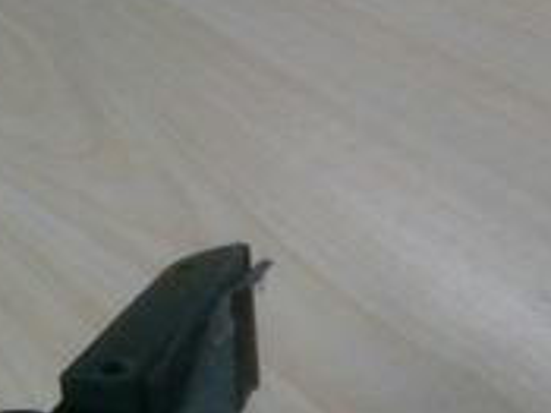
Q: Depth-wise, which is further back, point column 70, row 33 or point column 184, row 304?
A: point column 70, row 33
Q: Depth-wise, which is further back, point column 36, row 121 or point column 341, row 187?
A: point column 36, row 121
Q: Depth-wise, which is further back, point column 385, row 247 or point column 458, row 4?
A: point column 458, row 4
Q: How far back from the lens is point column 278, row 156? Use mm. Digits only.
A: 170
